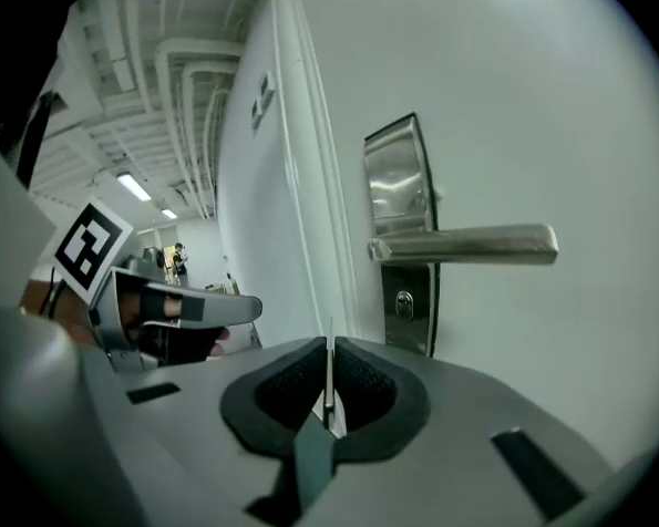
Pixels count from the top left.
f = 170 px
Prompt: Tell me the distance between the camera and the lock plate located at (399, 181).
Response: 0.149 m.

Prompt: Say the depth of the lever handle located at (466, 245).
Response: Somewhere near 0.077 m.

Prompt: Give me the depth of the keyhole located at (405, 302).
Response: Around 0.179 m.

